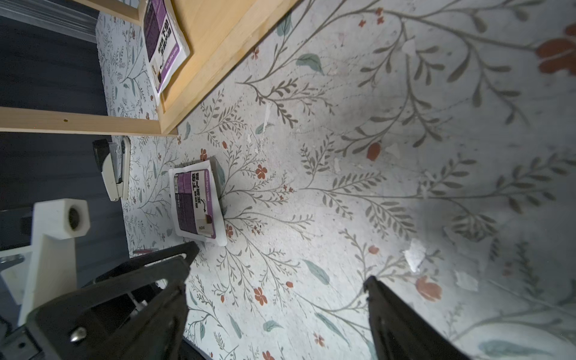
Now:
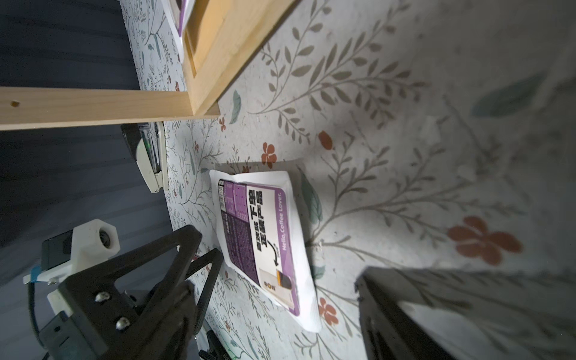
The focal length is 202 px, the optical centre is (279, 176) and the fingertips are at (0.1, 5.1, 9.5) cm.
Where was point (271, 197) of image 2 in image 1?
[203, 174]
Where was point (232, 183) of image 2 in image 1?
[183, 173]
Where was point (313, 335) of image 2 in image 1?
[224, 250]
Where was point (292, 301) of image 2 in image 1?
[212, 230]
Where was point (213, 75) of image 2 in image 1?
[175, 113]
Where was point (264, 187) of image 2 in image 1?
[199, 170]
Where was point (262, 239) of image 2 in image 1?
[198, 200]
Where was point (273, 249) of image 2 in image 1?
[203, 202]
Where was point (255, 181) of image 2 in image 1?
[195, 169]
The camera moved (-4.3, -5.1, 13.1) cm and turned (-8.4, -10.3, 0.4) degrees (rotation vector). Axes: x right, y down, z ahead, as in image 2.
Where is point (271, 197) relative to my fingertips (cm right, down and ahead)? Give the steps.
In image 1: (203, 174)
Lens distortion: small
Without the rotation = (203, 174) rotated by (8.4, 10.3, -0.4) degrees = (242, 145)
Shift in y = 145 − 197 = -52 px
Pixels from centre = 145 − 176 = -31 px
Depth = (focal length × move down − pixels from centre × move ahead) / shift = (202 × (-5.1) − (-31) × 13.1) / (-52) = (-1030.2 − (-406.1)) / (-52) = -624.1 / (-52) = 12.0 cm
Right of the camera = (x − centre x) × depth / focal length = (271 − 279) × 12.0 / 202 = -0.5 cm
Down from the camera = (y − centre y) × depth / focal length = (197 − 176) × 12.0 / 202 = 1.2 cm
Offset = (right, down, depth) − fingertips = (-0.5, 1.2, 12.0) − (0.1, 5.1, 9.5) = (-0.6, -3.9, 2.5) cm
Would the fingertips close on that exact spot? no
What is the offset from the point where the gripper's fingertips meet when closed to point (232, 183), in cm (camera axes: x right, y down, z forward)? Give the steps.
In image 1: (183, 173)
Lens distortion: small
Without the rotation = (183, 173) rotated by (8.4, 10.3, -0.4) degrees = (223, 145)
Shift in y = 145 − 183 = -38 px
Pixels from centre = 145 − 176 = -31 px
Depth = (focal length × move down − pixels from centre × move ahead) / shift = (202 × (-5.1) − (-31) × 13.1) / (-38) = (-1030.2 − (-406.1)) / (-38) = -624.1 / (-38) = 16.4 cm
Right of the camera = (x − centre x) × depth / focal length = (232 − 279) × 16.4 / 202 = -3.8 cm
Down from the camera = (y − centre y) × depth / focal length = (183 − 176) × 16.4 / 202 = 0.6 cm
Offset = (right, down, depth) − fingertips = (-3.8, 0.6, 16.4) − (0.1, 5.1, 9.5) = (-3.9, -4.5, 6.9) cm
Would the fingertips close on that exact spot? no
